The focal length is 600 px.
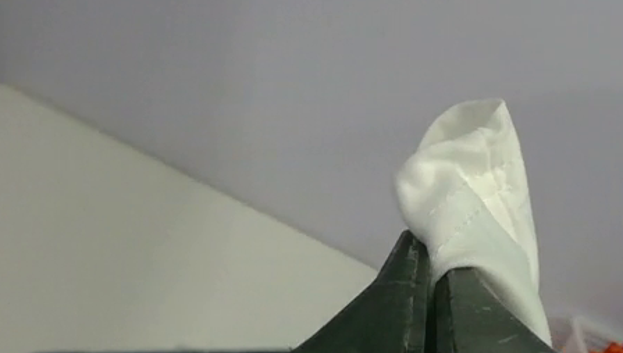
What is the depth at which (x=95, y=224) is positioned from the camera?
73.0 cm

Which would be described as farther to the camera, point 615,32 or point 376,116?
point 376,116

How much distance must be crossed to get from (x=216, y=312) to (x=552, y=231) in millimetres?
492

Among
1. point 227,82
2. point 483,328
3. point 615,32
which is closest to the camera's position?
point 483,328

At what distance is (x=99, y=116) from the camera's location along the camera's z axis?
0.825 metres

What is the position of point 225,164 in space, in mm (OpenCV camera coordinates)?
(-110, -16, 850)

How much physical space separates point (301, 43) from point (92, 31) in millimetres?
240

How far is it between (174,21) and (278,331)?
38.6 cm

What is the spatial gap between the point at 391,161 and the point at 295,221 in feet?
0.568

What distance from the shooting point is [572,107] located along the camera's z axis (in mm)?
740

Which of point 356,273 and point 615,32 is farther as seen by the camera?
point 356,273

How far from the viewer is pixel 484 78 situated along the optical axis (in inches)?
28.83

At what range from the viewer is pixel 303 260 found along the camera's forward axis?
85.8 centimetres

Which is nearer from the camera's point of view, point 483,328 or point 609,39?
point 483,328

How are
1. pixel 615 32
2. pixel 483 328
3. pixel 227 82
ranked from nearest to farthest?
pixel 483 328 → pixel 615 32 → pixel 227 82

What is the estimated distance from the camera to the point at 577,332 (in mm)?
908

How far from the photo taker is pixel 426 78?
2.436 ft

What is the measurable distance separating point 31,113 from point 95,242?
0.200m

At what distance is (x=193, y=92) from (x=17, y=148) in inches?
7.90

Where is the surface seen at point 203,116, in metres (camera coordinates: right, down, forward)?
(-0.132, -0.078, 0.809)

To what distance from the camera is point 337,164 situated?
83.2 centimetres

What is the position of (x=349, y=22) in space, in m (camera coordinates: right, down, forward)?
(0.047, -0.182, 0.713)

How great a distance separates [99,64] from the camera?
782mm
